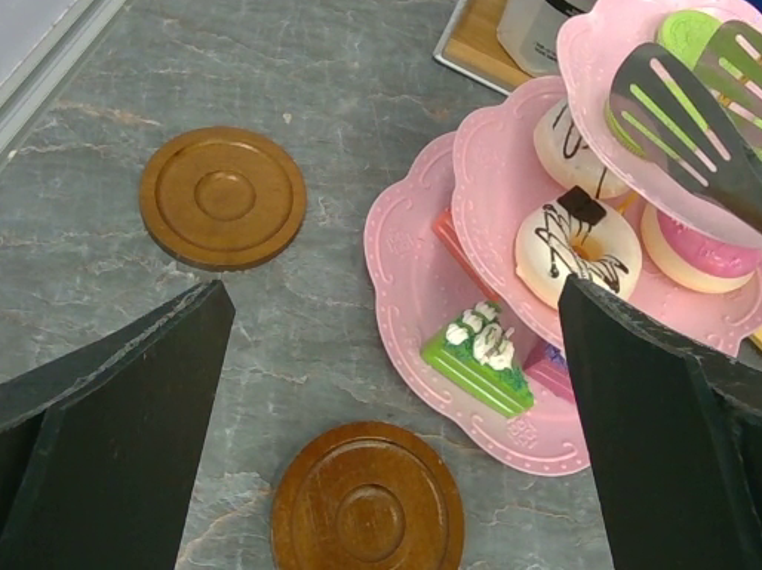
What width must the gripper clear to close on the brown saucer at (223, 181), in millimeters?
approximately 107 millimeters

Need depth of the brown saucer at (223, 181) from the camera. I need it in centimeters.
approximately 44.1 centimeters

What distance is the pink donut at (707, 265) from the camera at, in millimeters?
approximately 349 millimeters

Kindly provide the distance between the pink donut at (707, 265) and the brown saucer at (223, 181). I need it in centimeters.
approximately 30.9 centimeters

